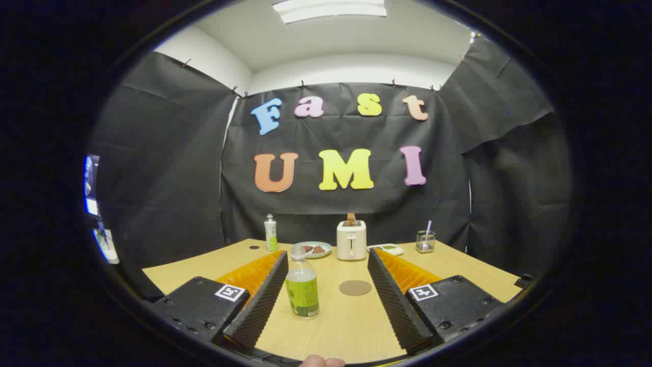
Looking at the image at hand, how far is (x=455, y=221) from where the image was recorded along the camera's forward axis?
83.9 cm

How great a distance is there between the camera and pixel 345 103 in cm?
103.8

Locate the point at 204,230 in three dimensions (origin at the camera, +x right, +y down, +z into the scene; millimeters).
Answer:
(-780, 312, 752)

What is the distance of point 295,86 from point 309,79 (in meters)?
0.156

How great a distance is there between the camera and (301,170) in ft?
3.292

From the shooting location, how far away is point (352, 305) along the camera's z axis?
28.8 centimetres

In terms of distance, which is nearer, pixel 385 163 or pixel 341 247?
pixel 341 247

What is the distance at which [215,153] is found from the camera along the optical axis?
893 millimetres

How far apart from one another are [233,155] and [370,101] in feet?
3.510

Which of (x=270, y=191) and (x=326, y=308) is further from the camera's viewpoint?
(x=270, y=191)

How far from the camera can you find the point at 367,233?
35.87 inches

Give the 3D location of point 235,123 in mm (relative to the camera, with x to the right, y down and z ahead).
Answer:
(-740, -564, 1020)

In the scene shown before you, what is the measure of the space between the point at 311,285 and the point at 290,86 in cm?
151.6

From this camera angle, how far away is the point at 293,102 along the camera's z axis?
1078mm

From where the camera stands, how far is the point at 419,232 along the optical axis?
67.1 centimetres

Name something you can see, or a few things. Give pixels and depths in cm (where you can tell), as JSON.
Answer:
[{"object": "coaster", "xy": [355, 287], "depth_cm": 38.3}, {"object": "plate", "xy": [326, 252], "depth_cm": 67.5}, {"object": "toaster", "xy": [351, 239], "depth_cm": 62.3}, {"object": "bottle", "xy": [302, 282], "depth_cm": 23.6}, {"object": "table", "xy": [346, 326]}]

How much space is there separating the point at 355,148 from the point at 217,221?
1.064m
